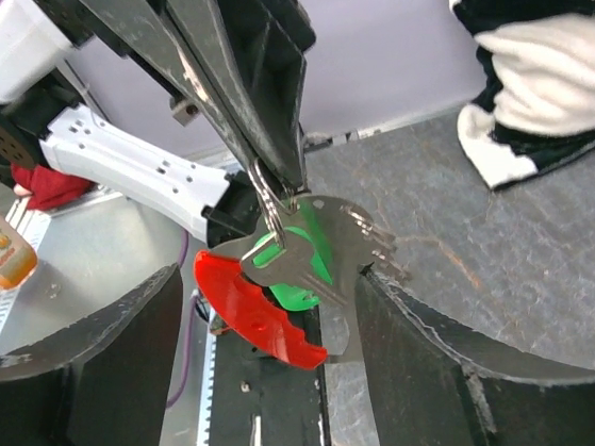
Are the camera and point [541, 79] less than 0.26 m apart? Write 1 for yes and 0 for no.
0
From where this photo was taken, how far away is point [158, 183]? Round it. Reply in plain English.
Measured from the camera, point [158, 183] is 0.44 m away.
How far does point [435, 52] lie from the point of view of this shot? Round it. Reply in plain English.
Point [435, 52] is at a depth of 0.67 m.
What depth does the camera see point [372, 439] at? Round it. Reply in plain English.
The distance from the camera to point [372, 439] comes out to 0.40 m.
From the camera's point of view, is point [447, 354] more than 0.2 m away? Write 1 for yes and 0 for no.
0
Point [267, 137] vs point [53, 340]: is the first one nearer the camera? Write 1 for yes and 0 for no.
0
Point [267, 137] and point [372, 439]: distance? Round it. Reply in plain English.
The actual distance between point [267, 137] and point [372, 439] is close to 0.34 m.
